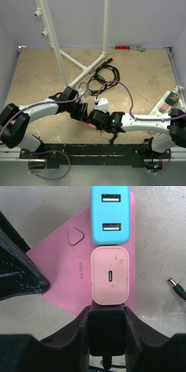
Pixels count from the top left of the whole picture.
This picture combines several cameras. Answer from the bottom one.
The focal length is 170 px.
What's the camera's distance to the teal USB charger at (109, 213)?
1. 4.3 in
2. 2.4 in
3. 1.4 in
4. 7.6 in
1.

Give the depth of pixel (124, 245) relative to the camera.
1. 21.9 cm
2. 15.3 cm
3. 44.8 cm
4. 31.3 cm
2.

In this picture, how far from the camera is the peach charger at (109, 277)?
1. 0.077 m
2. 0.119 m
2.

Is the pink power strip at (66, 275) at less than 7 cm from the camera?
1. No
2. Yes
1.

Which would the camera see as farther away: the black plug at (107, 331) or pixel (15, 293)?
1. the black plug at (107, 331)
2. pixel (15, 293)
2.

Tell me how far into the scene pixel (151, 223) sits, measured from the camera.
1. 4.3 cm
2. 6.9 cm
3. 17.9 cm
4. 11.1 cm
3.

